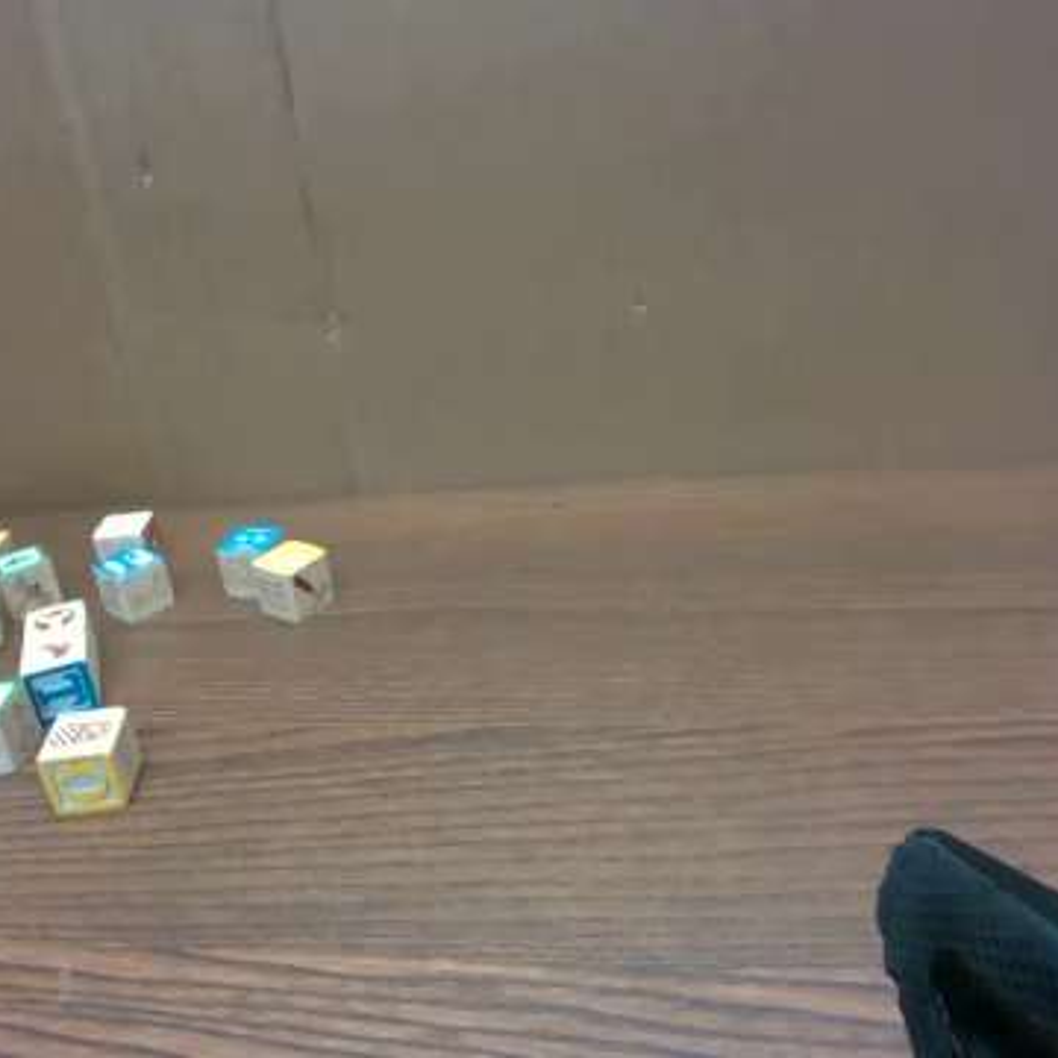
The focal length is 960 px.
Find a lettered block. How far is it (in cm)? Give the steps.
Location: (60, 665)
Endpoints: (20, 672), (96, 650)
Apparent size = sqrt((96 - 20)^2 + (672 - 650)^2) = 79 px
Real size: about 3.5 cm
Depth = focal length * real size / apparent size = 960 * 3.5 / 79 = 42.5 cm
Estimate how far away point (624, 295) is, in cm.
57.0
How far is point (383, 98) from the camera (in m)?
0.543
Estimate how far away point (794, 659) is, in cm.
42.4
